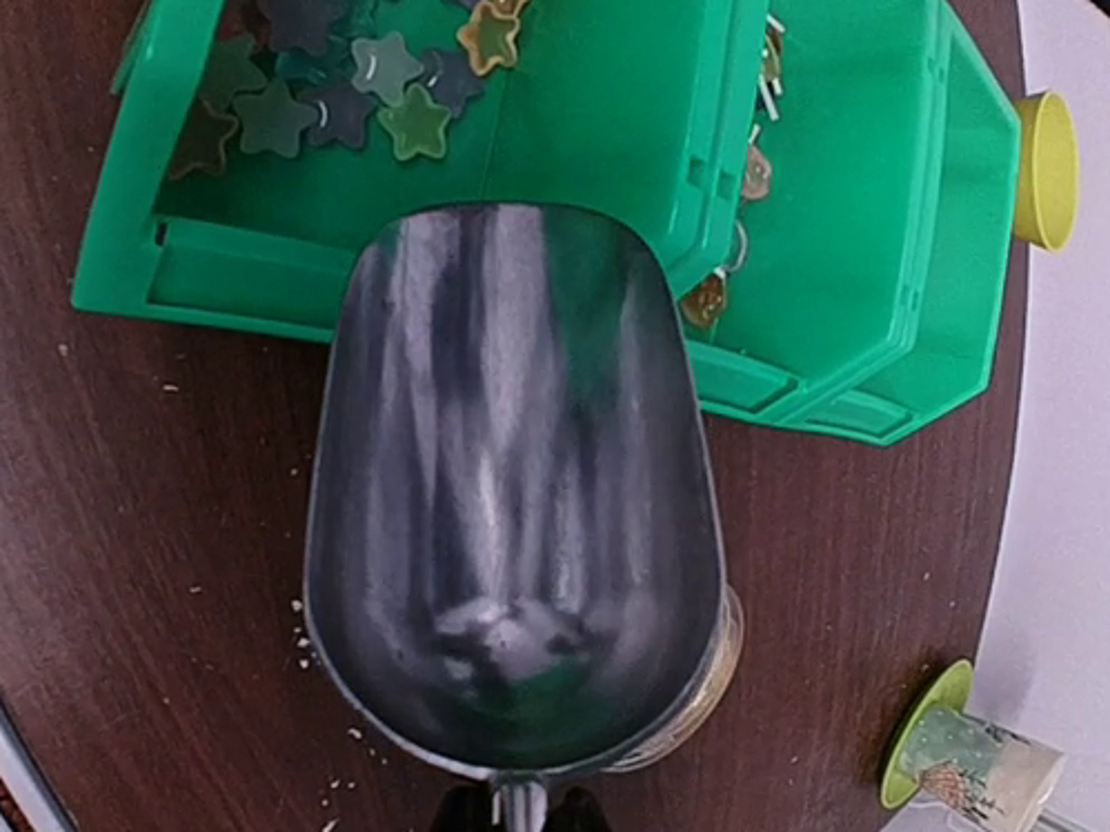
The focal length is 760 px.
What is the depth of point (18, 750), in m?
0.194
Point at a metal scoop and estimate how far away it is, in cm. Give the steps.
Pixel: (503, 486)
Endpoints: (304, 614), (719, 532)
Size in pixels = sqrt((719 - 304)**2 + (614 - 532)**2) = 423 px
True size ~ 5.7 cm
Depth = focal length * true size / size in pixels = 760 * 5.7 / 423 = 10.2 cm
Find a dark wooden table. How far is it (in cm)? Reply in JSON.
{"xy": [54, 552], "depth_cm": 19.3}
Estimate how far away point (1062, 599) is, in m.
0.561
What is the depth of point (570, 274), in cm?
11.1
